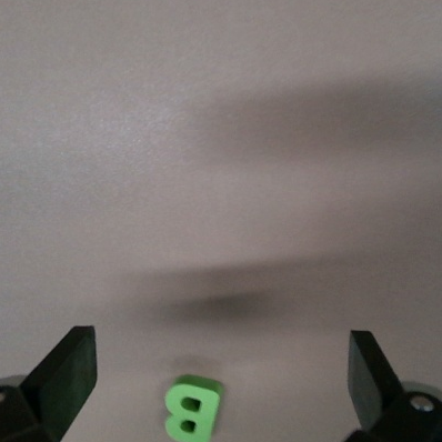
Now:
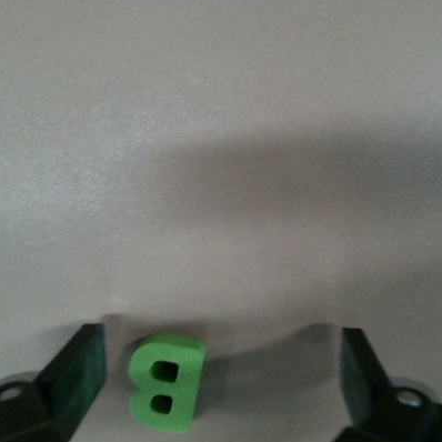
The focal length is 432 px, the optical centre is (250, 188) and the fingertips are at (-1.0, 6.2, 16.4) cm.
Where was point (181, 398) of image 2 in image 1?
[202, 423]
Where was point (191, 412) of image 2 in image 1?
[210, 432]
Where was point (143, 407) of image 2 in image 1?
[175, 427]
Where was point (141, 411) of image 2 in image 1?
[174, 430]
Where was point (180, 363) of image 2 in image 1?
[202, 400]
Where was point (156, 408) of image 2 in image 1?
[184, 429]
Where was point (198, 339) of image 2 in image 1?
[216, 380]
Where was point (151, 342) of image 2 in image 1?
[181, 384]
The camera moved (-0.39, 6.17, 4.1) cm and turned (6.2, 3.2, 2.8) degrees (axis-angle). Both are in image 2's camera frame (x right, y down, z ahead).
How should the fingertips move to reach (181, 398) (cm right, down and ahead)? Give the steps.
Match in image 1: (202, 423)
Lens distortion: small
With the camera's turn undone = (202, 423) rotated by (-6.2, -3.2, -2.8) degrees = (187, 493)
Parallax in y = 493 − 398 = 95 px
Pixels from centre = 493 − 188 = 305 px
Depth = (focal length × move down − pixels from centre × move ahead) / parallax = (432 × 6.17 − 305 × 4.1) / 95 = (2665.44 − 1250.5) / 95 = 1414.94 / 95 = 14.9 cm
Right of the camera = (x − centre x) × depth / focal length = (181 − 250) × 14.9 / 432 = -2.4 cm
Down from the camera = (y − centre y) × depth / focal length = (398 − 188) × 14.9 / 432 = 7.2 cm
From the fingertips = (right, down, depth) − fingertips = (-2.4, 7.2, 14.9) − (-1.0, 6.2, 16.4) = (-1.4, 1.0, -1.5) cm
Would closing now pinch that exact spot? yes
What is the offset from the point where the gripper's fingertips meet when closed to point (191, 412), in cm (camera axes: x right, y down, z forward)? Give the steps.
Match in image 1: (210, 432)
Lens distortion: small
With the camera's turn undone = (210, 432) rotated by (-6.2, -3.2, -2.8) degrees = (196, 502)
Parallax in y = 502 − 412 = 90 px
Pixels from centre = 502 − 188 = 314 px
Depth = (focal length × move down − pixels from centre × move ahead) / parallax = (432 × 6.17 − 314 × 4.1) / 90 = (2665.44 − 1287.4) / 90 = 1378.04 / 90 = 15.3 cm
Right of the camera = (x − centre x) × depth / focal length = (191 − 250) × 15.3 / 432 = -2.1 cm
Down from the camera = (y − centre y) × depth / focal length = (412 − 188) × 15.3 / 432 = 7.9 cm
From the fingertips = (right, down, depth) − fingertips = (-2.1, 7.9, 15.3) − (-1.0, 6.2, 16.4) = (-1.1, 1.7, -1.1) cm
Would closing now pinch that exact spot? maybe
